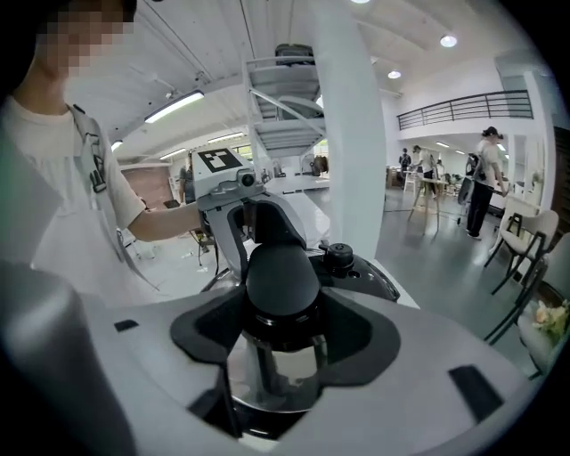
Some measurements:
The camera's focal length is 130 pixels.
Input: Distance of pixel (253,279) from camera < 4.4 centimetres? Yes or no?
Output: No.
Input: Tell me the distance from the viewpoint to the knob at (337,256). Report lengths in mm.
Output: Depth: 131 millimetres.
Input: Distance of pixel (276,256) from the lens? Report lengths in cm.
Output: Its depth is about 11.9 centimetres.
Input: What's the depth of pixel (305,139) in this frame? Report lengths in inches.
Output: Somewhere near 49.4 inches.
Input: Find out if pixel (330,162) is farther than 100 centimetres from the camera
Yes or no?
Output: No.
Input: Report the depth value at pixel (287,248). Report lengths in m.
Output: 0.130 metres.
